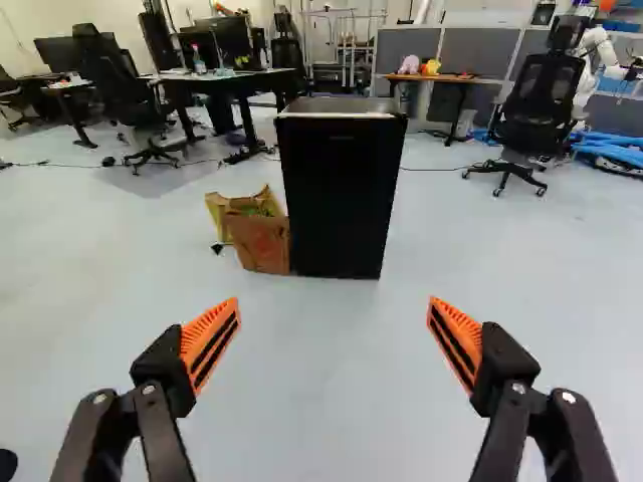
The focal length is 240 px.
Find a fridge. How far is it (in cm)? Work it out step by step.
Position in the image: (341, 192)
Edge pixels: (283, 185), (395, 189)
Span in pixels = √((395 − 283)² + (189 − 185)²) = 112 px
Real span ≈ 44.4 cm
Distance = focal length × real span / span in pixels = 240 × 44.4 / 112 = 95.1 cm
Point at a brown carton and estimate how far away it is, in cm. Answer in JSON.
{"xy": [259, 244], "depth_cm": 126.7}
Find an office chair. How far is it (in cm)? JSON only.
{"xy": [534, 111], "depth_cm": 170.0}
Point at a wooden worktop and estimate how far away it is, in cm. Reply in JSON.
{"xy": [457, 79], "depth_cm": 260.4}
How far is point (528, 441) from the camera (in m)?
0.790
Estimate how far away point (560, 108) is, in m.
1.618
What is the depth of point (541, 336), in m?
1.016
